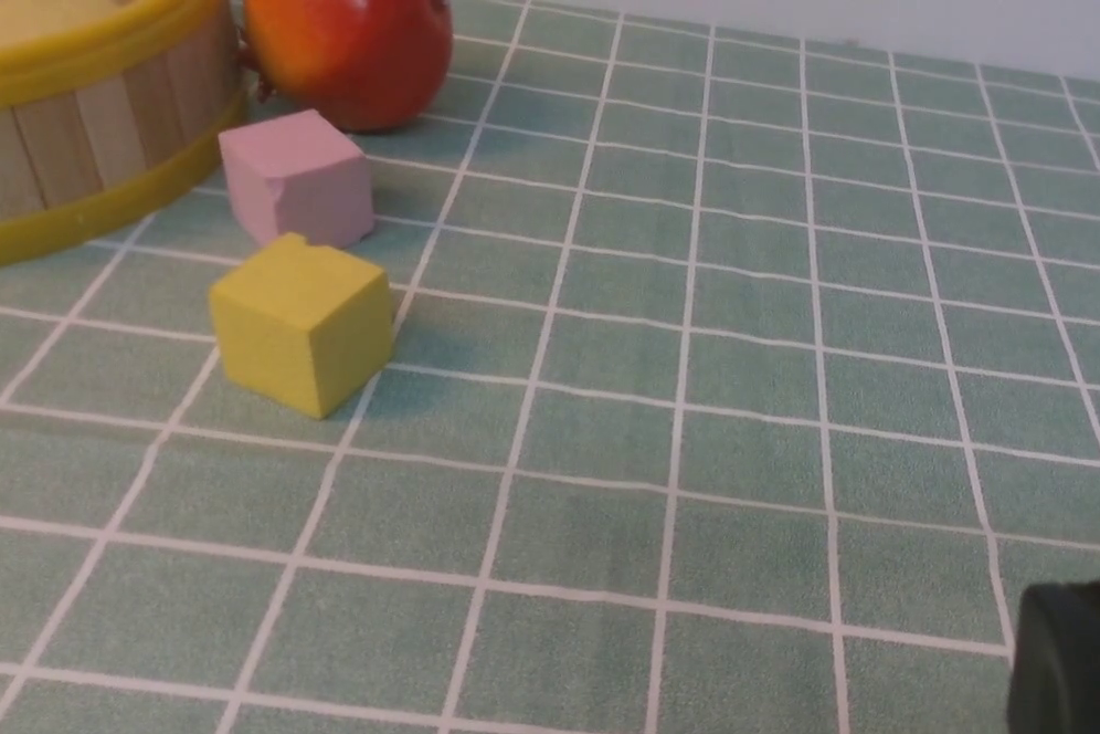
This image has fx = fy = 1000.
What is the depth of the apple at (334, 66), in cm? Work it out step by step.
Physical size ≈ 7.4 cm
Edge pixels: (249, 66), (448, 66)
Size in pixels = 448 - 249 = 199 px
Depth = focal length · physical size / size in pixels = 1000 · 7.4 / 199 = 37.2 cm
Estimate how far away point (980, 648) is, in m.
0.270
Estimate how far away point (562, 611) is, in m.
0.260
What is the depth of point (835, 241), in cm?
40.4
